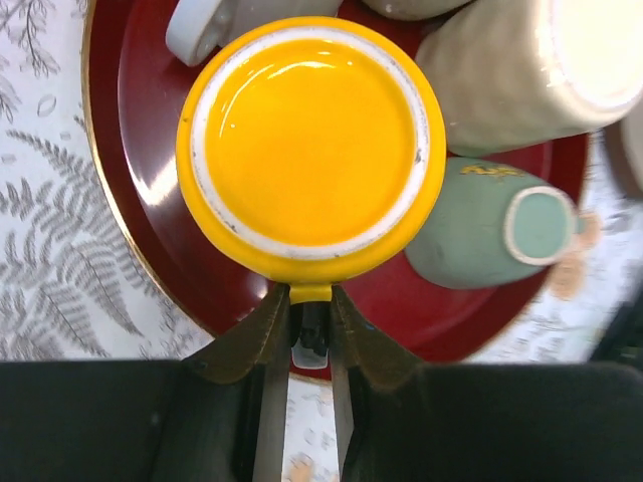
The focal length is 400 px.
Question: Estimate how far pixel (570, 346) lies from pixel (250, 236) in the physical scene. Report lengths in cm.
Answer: 30.6

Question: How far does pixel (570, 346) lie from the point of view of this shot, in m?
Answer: 0.307

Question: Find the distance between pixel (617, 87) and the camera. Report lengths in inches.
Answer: 7.1

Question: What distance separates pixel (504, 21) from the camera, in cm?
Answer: 17.6

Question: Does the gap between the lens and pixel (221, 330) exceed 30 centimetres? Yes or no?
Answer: No

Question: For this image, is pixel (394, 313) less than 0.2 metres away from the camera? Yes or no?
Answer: No

